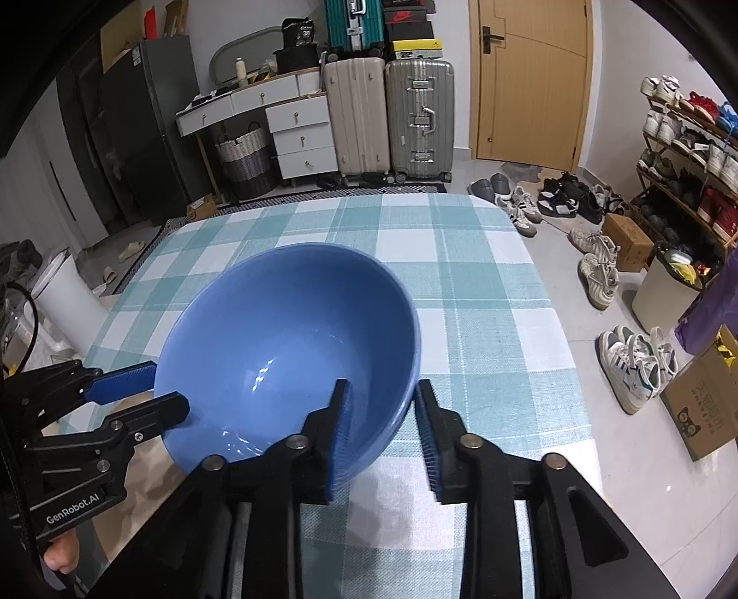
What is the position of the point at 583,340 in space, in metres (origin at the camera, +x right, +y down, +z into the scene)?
(0.716, 0.087, 0.820)

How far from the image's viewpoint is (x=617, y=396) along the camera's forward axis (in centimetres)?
65.0

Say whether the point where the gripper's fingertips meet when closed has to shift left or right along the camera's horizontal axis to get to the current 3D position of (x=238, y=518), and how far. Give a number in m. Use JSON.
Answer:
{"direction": "left", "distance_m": 0.040}

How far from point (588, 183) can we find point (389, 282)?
260.8 cm

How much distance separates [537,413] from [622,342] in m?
0.850

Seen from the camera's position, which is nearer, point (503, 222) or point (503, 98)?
point (503, 222)

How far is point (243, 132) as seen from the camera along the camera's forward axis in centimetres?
151.5

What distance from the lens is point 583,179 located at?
5.915ft

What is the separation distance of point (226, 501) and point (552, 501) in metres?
0.083

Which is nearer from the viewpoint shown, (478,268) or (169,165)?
(478,268)

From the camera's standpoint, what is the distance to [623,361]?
0.645 meters

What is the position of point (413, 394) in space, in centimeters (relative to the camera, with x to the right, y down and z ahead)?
(1.3, 3.3, 11.6)

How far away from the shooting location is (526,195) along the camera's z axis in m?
1.325

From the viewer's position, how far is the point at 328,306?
7.75 inches

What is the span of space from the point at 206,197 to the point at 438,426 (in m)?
2.279

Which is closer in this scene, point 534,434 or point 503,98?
point 534,434

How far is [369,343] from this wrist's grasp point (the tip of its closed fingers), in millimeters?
54

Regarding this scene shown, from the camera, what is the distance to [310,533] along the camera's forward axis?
0.170 meters

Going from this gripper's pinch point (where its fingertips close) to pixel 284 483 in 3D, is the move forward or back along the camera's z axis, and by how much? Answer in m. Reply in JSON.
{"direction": "back", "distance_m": 0.071}

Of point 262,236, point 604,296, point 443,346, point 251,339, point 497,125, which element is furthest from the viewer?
point 497,125

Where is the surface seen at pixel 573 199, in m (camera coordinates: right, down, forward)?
(1.144, -0.703, 1.309)

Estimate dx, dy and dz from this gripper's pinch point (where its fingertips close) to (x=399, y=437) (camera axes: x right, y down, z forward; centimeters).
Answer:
(1.3, 6.6, 9.3)

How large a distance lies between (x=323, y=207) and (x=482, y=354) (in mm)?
389

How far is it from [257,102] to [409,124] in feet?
3.092

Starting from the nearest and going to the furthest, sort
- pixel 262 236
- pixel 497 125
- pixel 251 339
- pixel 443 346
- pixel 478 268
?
pixel 251 339
pixel 443 346
pixel 478 268
pixel 262 236
pixel 497 125

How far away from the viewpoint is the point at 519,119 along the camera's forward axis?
1.633 m

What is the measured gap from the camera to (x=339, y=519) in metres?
0.178
